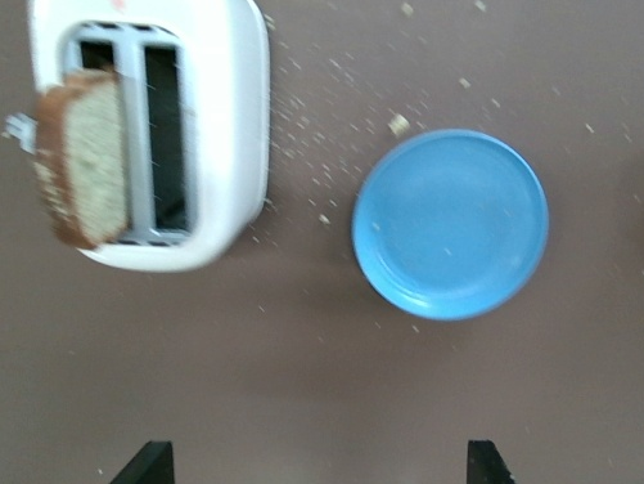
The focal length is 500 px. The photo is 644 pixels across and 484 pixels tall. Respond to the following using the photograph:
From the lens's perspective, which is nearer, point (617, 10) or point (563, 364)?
point (617, 10)

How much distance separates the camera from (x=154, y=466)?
137 millimetres

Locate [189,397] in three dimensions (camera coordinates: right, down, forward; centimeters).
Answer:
(-16.0, 18.8, 60.6)

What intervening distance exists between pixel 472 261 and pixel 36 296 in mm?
486

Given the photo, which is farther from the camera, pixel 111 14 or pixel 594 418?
pixel 594 418

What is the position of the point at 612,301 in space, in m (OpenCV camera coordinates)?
(0.332, 0.068, 0.544)

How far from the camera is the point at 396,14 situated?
47.1 centimetres

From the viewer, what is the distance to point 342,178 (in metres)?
0.518

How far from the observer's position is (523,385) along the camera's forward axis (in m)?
0.581

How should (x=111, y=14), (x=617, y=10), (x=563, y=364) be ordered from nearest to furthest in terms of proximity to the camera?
(x=111, y=14) < (x=617, y=10) < (x=563, y=364)

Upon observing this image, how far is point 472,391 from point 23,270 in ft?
1.743

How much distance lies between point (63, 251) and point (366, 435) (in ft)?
1.351

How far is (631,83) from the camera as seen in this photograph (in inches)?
18.75

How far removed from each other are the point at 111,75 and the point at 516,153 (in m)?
0.355

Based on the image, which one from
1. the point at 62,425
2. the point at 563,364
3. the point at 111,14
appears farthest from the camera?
the point at 62,425

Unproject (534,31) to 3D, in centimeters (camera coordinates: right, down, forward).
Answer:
(20.2, -20.0, 46.8)

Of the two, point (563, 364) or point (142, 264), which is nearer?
point (142, 264)

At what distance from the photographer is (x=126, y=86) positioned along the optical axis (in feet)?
1.142

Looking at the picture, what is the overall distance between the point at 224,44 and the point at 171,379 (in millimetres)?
408

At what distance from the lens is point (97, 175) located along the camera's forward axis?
32.8cm

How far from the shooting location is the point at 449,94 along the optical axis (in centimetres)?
48.9

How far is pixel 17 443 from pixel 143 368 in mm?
204

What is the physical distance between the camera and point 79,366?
1.965 ft
